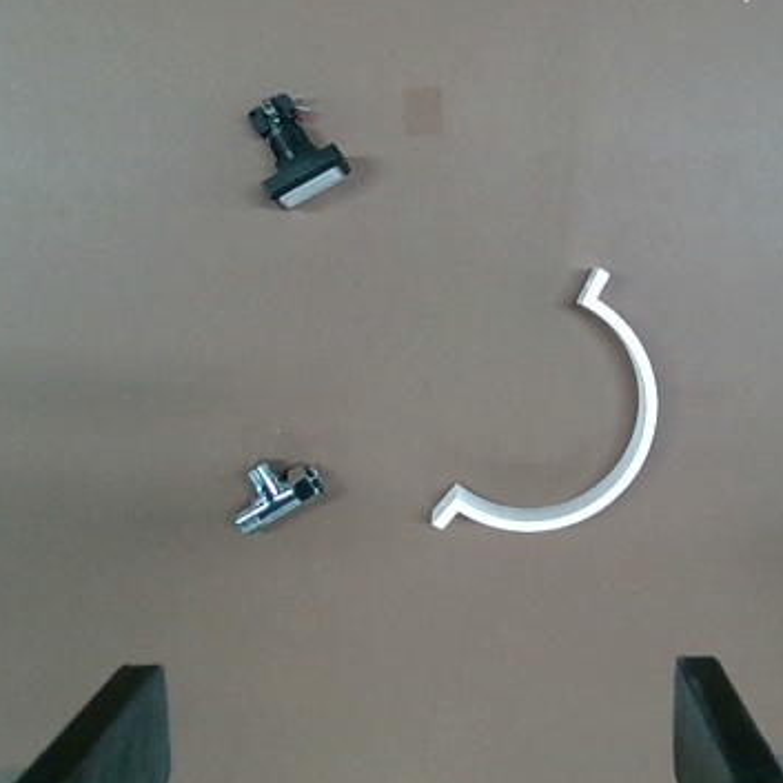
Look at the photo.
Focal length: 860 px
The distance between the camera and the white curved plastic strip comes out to 552 mm.
